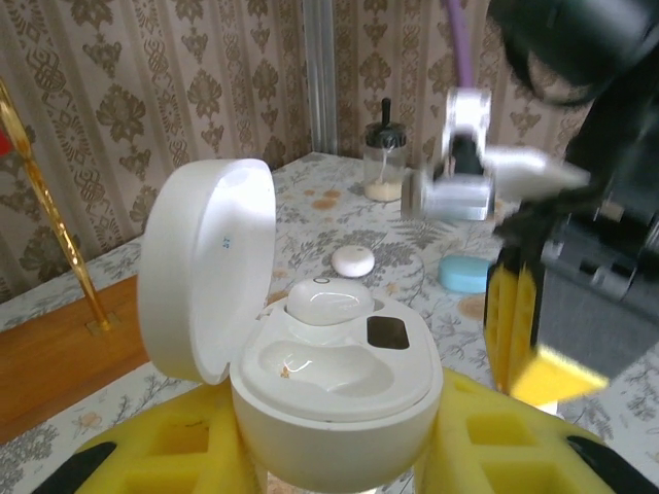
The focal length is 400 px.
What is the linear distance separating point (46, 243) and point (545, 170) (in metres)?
0.533

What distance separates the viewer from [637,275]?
16.8 centimetres

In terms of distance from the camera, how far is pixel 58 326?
0.374 meters

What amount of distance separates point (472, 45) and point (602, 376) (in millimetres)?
662

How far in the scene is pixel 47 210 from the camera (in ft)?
1.066

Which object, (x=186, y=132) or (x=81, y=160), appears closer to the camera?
(x=81, y=160)

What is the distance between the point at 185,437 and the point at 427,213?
0.146 metres

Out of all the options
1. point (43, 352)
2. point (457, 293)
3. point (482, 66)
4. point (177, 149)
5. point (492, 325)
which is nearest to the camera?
point (492, 325)

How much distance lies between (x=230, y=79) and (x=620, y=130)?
1.961 feet

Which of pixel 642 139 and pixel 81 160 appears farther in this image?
pixel 81 160

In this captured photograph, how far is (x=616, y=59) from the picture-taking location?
174 mm

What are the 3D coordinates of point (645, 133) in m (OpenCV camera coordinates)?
(0.137, -0.050, 0.174)

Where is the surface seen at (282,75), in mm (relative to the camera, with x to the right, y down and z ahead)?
(-95, -324, 751)

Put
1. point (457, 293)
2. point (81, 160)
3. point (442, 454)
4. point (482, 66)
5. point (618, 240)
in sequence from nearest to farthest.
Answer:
1. point (442, 454)
2. point (618, 240)
3. point (457, 293)
4. point (81, 160)
5. point (482, 66)

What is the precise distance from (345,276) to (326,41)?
0.546 metres

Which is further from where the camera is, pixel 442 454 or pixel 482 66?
pixel 482 66

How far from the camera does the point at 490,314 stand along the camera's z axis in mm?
225

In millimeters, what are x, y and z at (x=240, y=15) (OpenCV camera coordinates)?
(-148, -372, 638)

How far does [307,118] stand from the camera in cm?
84.7

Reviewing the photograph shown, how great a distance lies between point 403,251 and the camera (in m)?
0.499

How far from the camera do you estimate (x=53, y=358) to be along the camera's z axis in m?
0.339

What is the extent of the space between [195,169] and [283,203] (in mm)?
576

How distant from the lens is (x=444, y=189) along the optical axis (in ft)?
0.587
